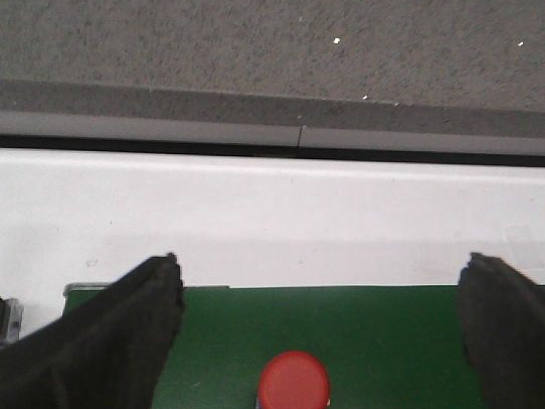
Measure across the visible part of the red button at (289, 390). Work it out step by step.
Actual size ≈ 3.5 cm
Edges: (258, 390), (329, 390)
Size in pixels = 329 - 258 = 71 px
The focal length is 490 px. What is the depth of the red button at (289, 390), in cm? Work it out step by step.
Depth = focal length · actual size / size in pixels = 490 · 3.5 / 71 = 24.2 cm
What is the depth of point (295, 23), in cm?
49.3
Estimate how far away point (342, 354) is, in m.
0.340
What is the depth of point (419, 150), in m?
0.533
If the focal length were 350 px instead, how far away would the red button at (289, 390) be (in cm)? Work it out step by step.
Depth = focal length · actual size / size in pixels = 350 · 3.5 / 71 = 17.3 cm
